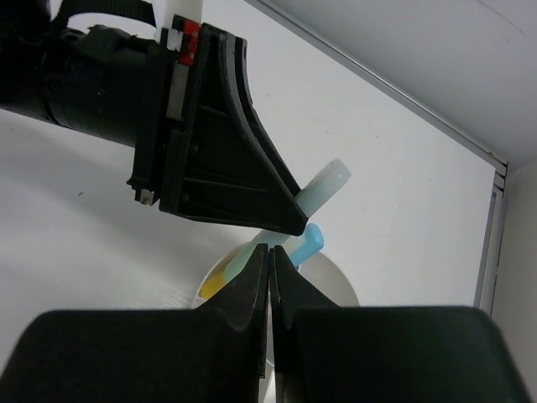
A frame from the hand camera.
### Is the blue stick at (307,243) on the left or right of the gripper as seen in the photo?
right

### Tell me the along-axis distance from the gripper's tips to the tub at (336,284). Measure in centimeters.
around 6.0 centimeters

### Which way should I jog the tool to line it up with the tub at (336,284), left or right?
right

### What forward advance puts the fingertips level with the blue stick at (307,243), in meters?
around 0.066 meters

